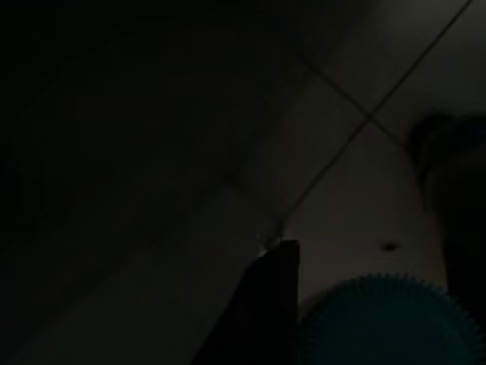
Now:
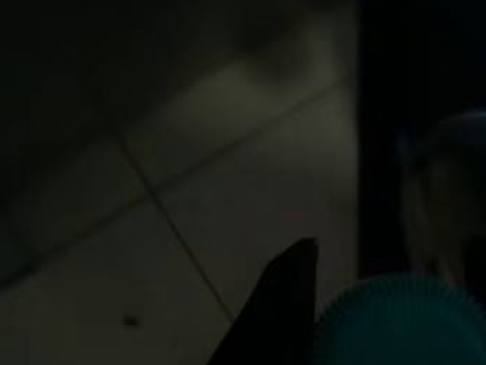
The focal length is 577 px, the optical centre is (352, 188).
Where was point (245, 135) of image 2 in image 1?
[438, 31]
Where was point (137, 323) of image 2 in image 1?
[393, 242]
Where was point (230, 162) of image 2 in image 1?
[432, 62]
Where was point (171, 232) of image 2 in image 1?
[398, 148]
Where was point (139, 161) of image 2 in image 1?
[349, 92]
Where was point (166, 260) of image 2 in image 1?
[403, 176]
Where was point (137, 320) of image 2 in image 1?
[393, 240]
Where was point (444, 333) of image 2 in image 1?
on the gripper
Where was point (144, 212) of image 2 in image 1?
[368, 138]
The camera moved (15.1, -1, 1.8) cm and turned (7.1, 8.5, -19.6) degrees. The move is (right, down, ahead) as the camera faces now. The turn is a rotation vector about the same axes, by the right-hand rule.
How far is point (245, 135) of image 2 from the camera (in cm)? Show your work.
Same point in image 1: (438, 31)
Lens distortion: small
Without the rotation = (438, 31) rotated by (-7.1, -8.5, 19.6) degrees = (386, 128)
Shift in x = 386 - 245 = 141 px
Pixels from centre = 386 - 352 = 34 px
Depth = (focal length × move right - pixels from centre × move ahead) / shift = (577 × 15.1 - 34 × 1.8) / 141 = (8712.7 - 61.2) / 141 = 8651.5 / 141 = 61.4 cm
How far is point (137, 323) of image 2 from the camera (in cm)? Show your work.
Same point in image 1: (393, 242)
Lens distortion: small
Without the rotation = (393, 242) rotated by (-7.1, -8.5, 19.6) degrees = (275, 311)
Shift in x = 275 - 137 = 138 px
Pixels from centre = 275 - 352 = -77 px
Depth = (focal length × move right - pixels from centre × move ahead) / shift = (577 × 15.1 - (-77) × 1.8) / 138 = (8712.7 - (-138.6)) / 138 = 8851.3 / 138 = 64.1 cm
